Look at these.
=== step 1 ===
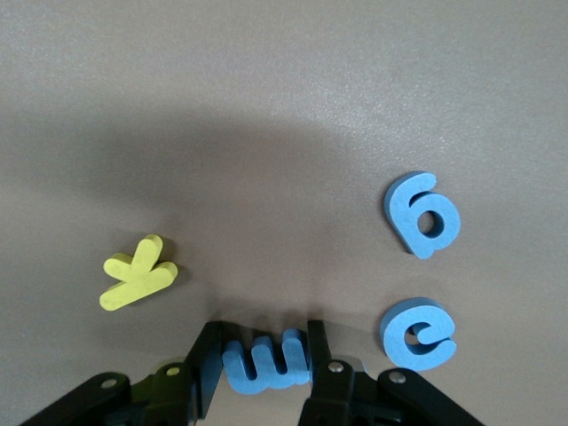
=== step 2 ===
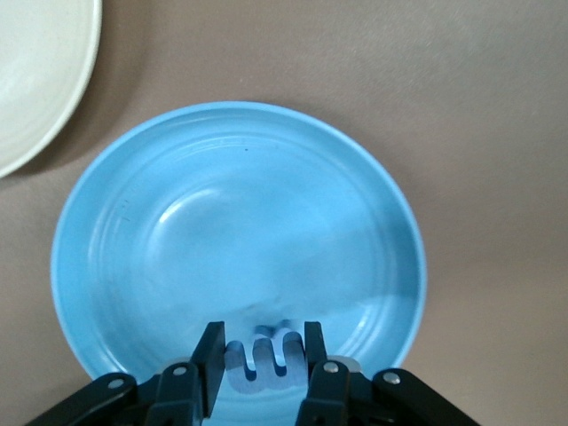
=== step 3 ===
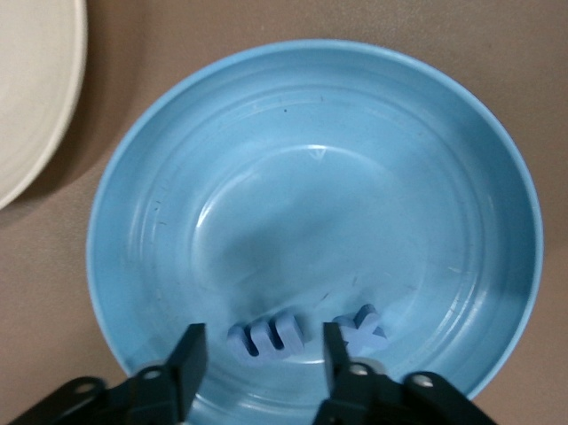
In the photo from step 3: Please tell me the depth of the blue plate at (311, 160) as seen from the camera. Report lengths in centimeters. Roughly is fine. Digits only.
16
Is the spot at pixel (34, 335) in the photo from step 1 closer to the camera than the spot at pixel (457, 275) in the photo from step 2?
yes
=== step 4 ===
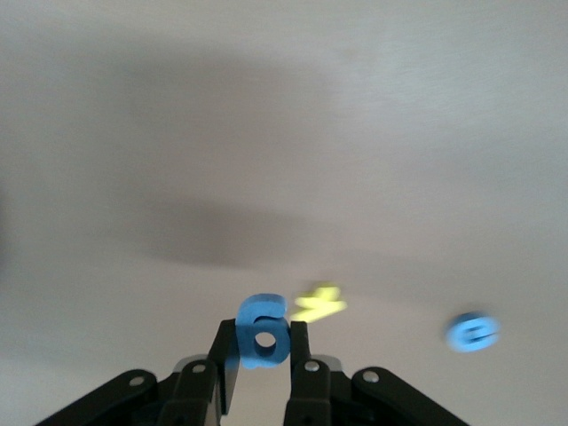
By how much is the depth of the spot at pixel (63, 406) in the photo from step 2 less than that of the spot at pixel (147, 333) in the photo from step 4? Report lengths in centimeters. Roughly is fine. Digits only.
17
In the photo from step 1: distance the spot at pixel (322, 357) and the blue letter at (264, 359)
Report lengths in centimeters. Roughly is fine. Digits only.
4
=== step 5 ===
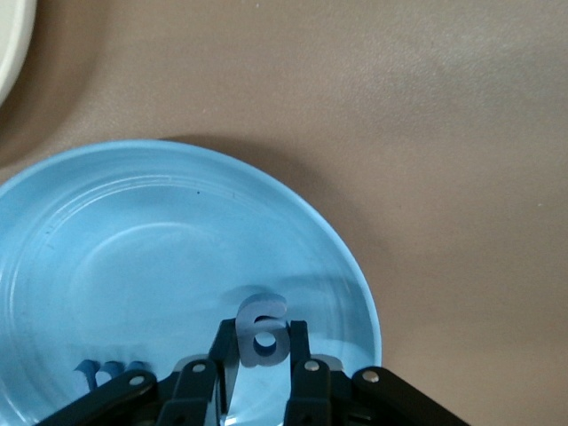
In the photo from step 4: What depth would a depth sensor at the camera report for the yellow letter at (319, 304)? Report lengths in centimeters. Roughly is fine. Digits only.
25
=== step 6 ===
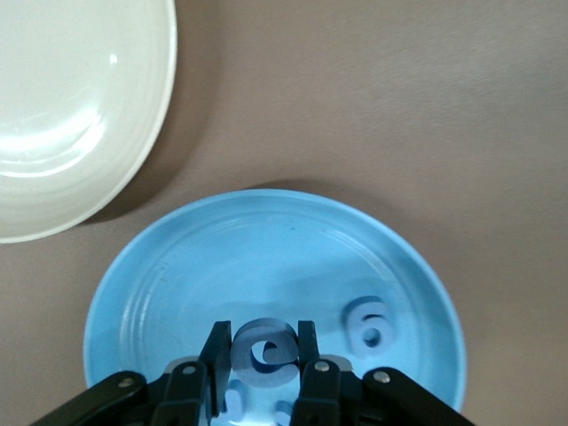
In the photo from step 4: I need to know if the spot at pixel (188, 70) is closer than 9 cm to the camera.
no
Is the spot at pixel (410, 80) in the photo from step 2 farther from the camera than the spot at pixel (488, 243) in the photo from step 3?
yes
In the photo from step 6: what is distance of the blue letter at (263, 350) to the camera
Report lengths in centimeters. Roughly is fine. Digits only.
15
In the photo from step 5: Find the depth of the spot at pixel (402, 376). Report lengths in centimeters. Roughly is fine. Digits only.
19
